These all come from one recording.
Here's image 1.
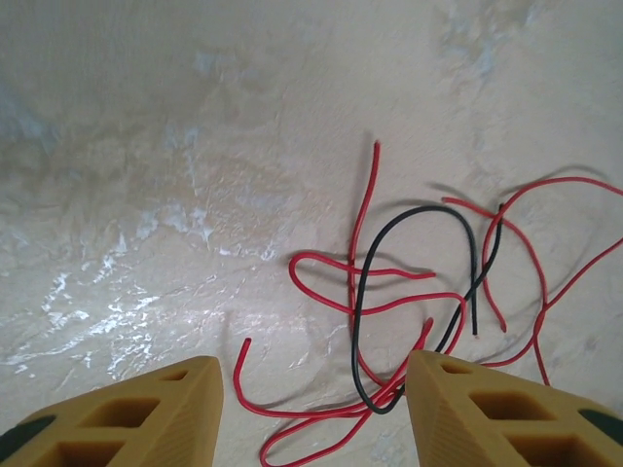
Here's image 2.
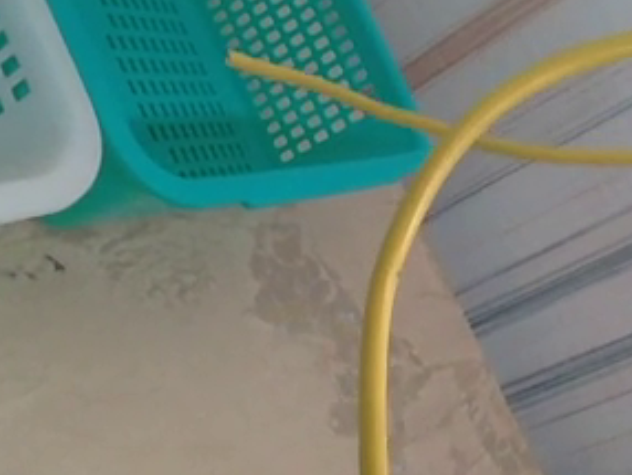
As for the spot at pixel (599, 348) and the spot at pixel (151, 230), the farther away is the spot at pixel (599, 348).
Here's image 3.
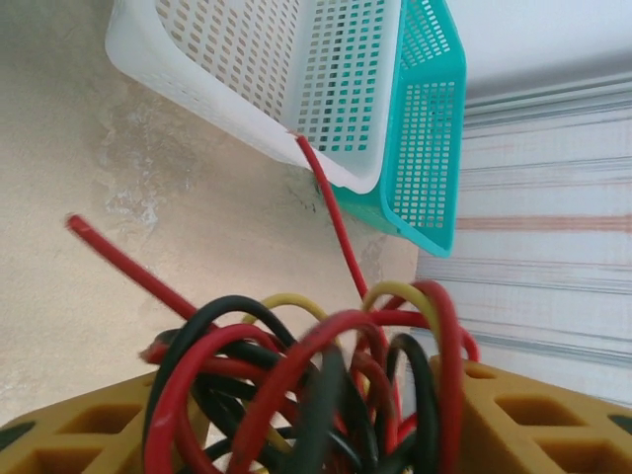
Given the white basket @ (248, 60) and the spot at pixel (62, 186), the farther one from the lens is the white basket @ (248, 60).
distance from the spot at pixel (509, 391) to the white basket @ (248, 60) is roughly 36.6 centimetres
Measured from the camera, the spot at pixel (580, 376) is 63.1 centimetres away.
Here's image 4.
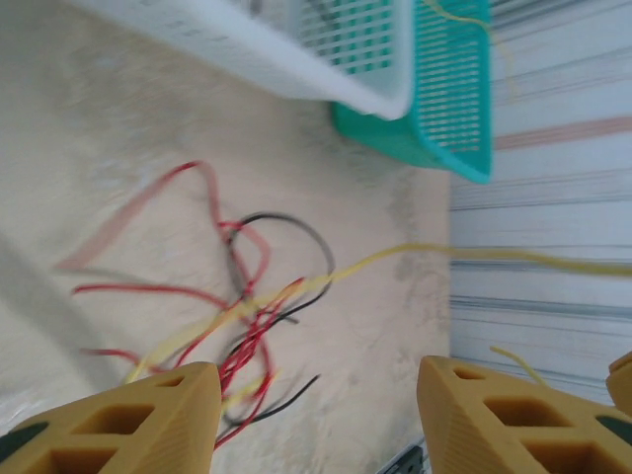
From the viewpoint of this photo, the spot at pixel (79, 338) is 20.9 centimetres away.
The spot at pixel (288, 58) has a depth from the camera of 19.2 centimetres.
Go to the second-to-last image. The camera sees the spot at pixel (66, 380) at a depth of 24.7 centimetres.
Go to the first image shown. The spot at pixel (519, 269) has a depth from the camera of 27.8 centimetres.
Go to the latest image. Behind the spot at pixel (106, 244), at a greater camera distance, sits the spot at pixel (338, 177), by 19.1 centimetres.
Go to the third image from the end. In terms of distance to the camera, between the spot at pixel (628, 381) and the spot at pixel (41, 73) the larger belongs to the spot at pixel (628, 381).
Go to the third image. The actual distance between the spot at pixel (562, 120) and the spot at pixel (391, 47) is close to 53.1 centimetres.
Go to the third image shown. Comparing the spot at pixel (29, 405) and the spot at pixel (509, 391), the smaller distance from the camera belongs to the spot at pixel (509, 391).
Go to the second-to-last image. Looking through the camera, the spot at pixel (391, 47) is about 39.5 centimetres away.
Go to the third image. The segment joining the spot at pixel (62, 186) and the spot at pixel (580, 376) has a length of 76.5 centimetres.
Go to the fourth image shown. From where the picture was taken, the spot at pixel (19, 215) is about 18.9 centimetres away.
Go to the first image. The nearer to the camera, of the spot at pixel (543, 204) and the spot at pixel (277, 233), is the spot at pixel (277, 233).
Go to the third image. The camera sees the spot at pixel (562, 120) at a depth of 73.9 centimetres.
